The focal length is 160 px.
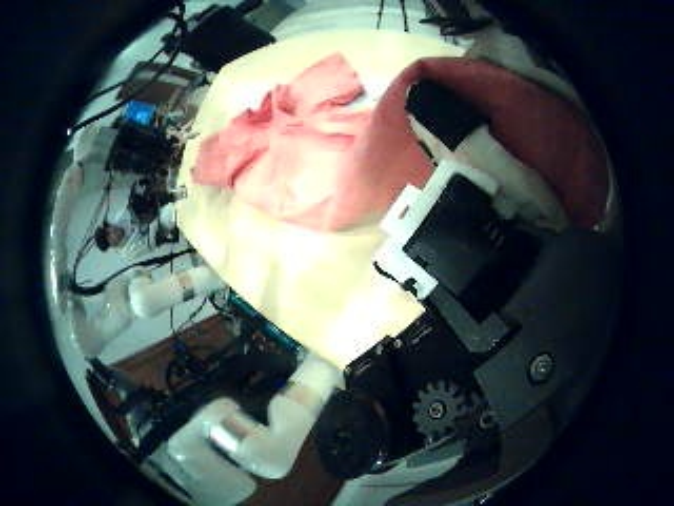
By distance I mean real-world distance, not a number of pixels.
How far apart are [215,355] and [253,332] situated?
13.7 cm

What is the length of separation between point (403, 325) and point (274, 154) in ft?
1.25

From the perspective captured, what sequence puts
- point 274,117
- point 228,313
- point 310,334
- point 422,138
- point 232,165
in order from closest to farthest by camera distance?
point 422,138 → point 274,117 → point 232,165 → point 310,334 → point 228,313

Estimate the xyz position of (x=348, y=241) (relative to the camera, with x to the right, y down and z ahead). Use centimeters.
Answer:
(2.8, -1.2, 25.6)

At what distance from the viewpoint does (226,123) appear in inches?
12.76

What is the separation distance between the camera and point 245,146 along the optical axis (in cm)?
25.1

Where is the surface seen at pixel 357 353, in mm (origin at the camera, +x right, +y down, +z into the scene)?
(52, 213, 285)

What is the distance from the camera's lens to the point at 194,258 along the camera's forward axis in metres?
1.93

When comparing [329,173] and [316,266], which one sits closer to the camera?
[329,173]

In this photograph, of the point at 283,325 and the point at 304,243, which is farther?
the point at 283,325

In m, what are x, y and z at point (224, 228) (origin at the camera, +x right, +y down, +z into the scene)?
(-0.290, -0.054, 0.377)

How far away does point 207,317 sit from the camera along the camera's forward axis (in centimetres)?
139.2

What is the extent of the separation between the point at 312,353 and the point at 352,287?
0.22m

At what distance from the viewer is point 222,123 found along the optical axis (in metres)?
0.33

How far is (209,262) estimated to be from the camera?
17.26 inches

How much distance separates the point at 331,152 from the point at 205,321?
201.5cm

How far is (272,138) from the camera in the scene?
0.24 meters

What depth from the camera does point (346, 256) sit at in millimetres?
261

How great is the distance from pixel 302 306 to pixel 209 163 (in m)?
0.38

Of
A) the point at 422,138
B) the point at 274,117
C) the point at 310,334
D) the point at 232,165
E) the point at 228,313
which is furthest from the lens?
the point at 228,313

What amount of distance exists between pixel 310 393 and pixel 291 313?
0.569ft

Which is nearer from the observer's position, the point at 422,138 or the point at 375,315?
the point at 422,138

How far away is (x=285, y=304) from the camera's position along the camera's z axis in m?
0.33
